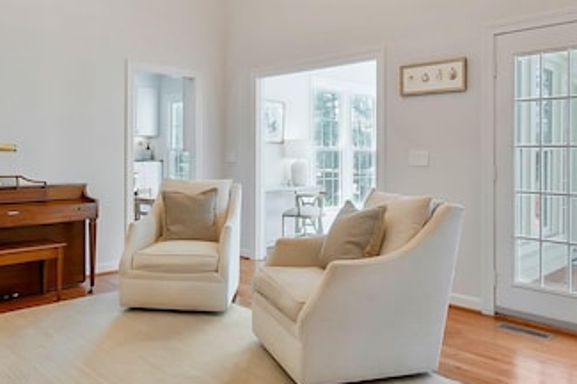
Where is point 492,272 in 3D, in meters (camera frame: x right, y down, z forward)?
(1.41, 0.55, 3.77)

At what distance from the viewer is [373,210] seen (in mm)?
2797

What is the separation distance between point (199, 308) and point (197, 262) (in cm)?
32

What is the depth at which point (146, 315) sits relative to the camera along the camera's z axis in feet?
11.2

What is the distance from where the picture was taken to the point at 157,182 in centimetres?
738

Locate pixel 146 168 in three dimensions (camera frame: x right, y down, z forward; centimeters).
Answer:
(-213, -37, 723)

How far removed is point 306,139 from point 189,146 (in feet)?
5.04

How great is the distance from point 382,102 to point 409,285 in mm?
2030

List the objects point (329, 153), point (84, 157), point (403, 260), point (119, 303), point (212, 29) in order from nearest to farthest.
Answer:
point (403, 260)
point (119, 303)
point (84, 157)
point (212, 29)
point (329, 153)

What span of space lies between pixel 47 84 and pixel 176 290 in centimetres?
221

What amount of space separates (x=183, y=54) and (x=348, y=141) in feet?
9.46

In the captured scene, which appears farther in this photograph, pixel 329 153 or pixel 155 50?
pixel 329 153

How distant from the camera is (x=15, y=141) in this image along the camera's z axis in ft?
13.0

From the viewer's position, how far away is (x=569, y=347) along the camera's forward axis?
3257 mm

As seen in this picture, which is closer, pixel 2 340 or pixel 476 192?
pixel 2 340

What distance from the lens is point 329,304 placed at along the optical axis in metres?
2.38

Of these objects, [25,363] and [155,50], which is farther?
[155,50]

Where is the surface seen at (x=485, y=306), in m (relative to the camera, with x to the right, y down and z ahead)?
(1.37, 0.79, 3.81)

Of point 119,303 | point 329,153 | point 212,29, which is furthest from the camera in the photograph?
point 329,153

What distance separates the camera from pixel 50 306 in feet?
11.8

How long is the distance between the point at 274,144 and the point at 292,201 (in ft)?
2.47

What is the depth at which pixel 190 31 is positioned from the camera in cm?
515

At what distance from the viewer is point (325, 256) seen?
2880 mm
